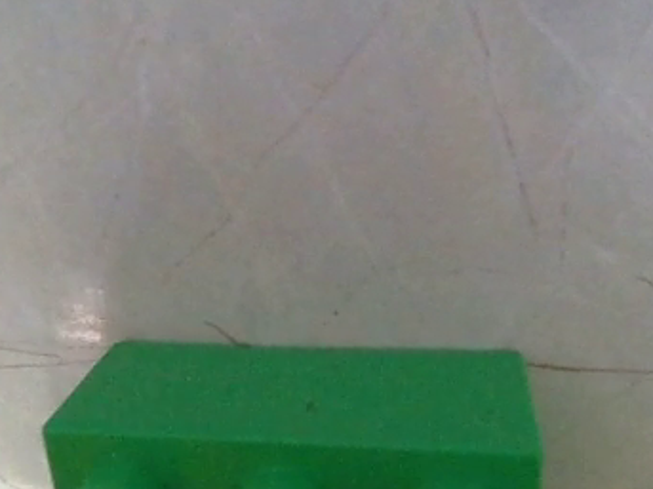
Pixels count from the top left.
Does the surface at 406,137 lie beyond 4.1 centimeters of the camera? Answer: yes
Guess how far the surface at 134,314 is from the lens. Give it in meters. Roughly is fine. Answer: 0.09 meters
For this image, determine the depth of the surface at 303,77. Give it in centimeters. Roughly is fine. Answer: 7 centimeters
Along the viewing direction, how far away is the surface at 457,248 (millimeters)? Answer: 78 millimeters
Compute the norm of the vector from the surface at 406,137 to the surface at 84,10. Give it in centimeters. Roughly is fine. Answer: 3 centimeters
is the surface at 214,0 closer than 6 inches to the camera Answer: yes
